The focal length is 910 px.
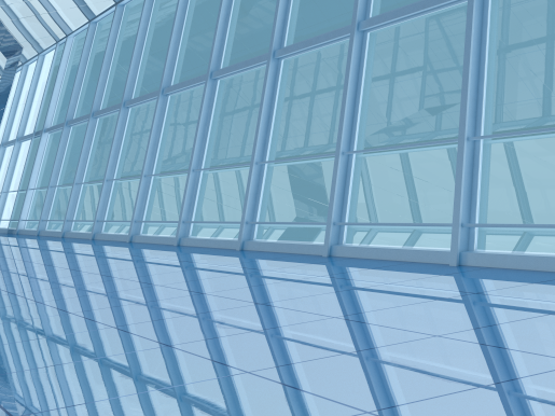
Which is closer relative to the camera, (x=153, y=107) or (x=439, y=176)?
(x=153, y=107)

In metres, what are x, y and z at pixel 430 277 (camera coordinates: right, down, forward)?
(1.10, 0.45, 7.24)

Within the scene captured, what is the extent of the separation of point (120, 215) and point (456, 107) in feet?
62.5

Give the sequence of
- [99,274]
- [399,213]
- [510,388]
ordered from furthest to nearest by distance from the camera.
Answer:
1. [399,213]
2. [99,274]
3. [510,388]

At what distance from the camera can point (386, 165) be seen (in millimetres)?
40951

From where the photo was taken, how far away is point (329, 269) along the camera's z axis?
27.5 ft

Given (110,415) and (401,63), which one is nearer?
(110,415)

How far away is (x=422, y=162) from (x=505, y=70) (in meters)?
8.09

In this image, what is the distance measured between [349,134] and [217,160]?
24145 mm

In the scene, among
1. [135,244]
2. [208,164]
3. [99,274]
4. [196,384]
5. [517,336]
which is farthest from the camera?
[208,164]

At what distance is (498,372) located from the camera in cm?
405

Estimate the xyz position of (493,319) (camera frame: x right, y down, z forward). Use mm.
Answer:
(1099, 521, 5252)

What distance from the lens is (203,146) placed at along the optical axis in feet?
43.8

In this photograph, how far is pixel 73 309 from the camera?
7.21 metres

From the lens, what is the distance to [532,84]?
48.0 m

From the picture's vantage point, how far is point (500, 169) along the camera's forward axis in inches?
1815

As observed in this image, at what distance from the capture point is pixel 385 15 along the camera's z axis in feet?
30.9

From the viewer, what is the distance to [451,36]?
4510cm

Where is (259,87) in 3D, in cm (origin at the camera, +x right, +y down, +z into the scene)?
(-67, -437, 3595)

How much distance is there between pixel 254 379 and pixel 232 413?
536 mm

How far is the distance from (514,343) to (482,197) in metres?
41.5

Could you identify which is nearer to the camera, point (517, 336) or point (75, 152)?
point (517, 336)

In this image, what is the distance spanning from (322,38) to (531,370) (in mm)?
6967
